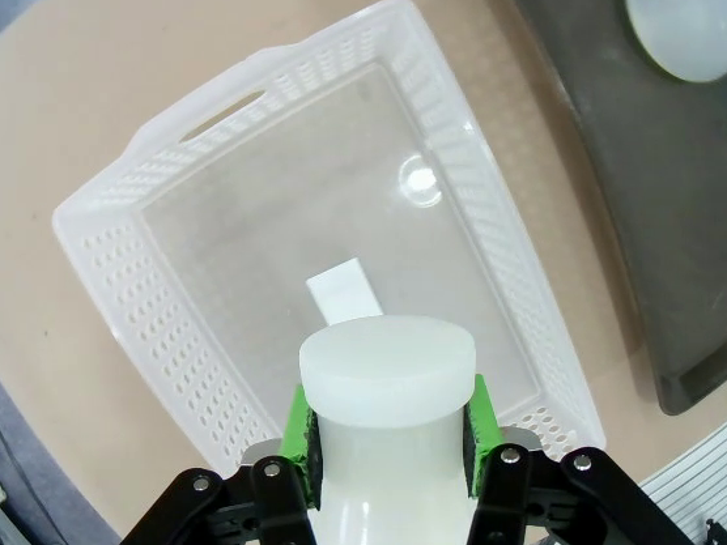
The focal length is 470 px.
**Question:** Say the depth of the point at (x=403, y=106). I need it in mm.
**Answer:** 278 mm

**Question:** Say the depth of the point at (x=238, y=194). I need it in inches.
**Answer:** 11 in

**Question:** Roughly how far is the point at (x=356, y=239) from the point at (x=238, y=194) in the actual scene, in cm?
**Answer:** 8 cm

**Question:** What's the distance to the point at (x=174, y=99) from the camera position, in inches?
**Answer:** 11 in

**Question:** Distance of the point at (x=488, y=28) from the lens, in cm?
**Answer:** 27 cm

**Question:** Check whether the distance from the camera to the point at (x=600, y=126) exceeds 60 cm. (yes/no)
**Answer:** no

